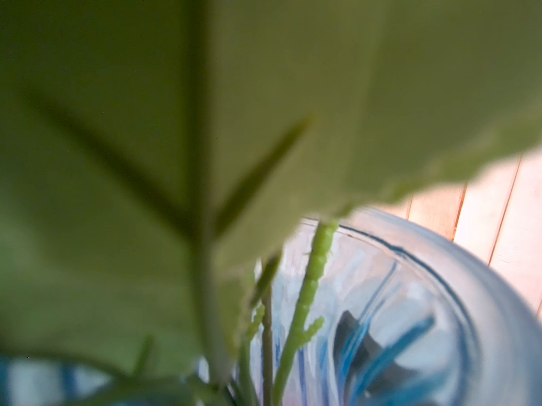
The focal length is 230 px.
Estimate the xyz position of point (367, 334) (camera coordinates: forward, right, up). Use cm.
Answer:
(29.3, 12.0, -15.5)

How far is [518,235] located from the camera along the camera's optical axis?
34.3cm

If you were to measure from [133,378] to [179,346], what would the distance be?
0.01m

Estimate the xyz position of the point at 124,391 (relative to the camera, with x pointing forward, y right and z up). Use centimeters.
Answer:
(6.3, -4.1, -5.0)

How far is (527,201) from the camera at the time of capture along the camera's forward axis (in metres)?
0.33

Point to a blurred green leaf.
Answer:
[162,141]

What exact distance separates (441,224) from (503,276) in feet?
0.35

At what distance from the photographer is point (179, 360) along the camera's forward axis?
0.232 feet

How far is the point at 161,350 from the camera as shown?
6.2 centimetres

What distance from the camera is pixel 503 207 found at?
0.34 m

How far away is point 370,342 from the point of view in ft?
1.01

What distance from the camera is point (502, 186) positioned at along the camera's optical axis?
33.7 cm

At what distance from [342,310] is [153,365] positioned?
0.751 ft

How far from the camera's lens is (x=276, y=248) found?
0.07 m
